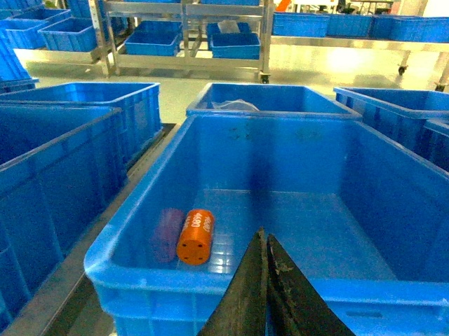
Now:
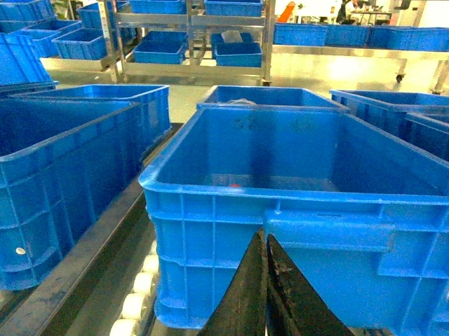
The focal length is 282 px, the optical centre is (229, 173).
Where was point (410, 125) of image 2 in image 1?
[429, 135]
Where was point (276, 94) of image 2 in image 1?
[276, 92]
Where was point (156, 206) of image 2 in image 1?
[112, 294]
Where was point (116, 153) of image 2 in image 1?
[91, 172]
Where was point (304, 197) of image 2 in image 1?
[329, 297]
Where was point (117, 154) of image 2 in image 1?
[92, 172]
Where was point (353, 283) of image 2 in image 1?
out of view
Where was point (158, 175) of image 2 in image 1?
[117, 245]
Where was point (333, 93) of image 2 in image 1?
[338, 91]
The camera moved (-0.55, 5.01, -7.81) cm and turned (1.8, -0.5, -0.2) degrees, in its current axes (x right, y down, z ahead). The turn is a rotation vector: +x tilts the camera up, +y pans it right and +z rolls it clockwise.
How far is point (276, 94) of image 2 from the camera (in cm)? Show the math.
Same point in image 1: (276, 92)
Lens distortion: small
Corrected for the turn = (276, 92) rotated by (-1.8, 0.5, 0.2) degrees = (278, 102)
Disparity in y = 102 - 94 = 8 px, too small to triangulate
Depth by eye: about 105.9 cm
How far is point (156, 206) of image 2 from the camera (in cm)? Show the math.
Same point in image 1: (112, 294)
Lens distortion: small
Corrected for the turn = (112, 294) rotated by (-1.8, 0.5, 0.2) degrees = (113, 304)
Disparity in y = 304 - 206 = 98 px
Pixels from centre = 304 - 173 = 131 px
Depth = (focal length * move down - pixels from centre * move ahead) / disparity = (282 * 5.01 - 131 * (-7.81)) / 98 = (1412.82 - (-1023.11)) / 98 = 2435.93 / 98 = 24.9 cm
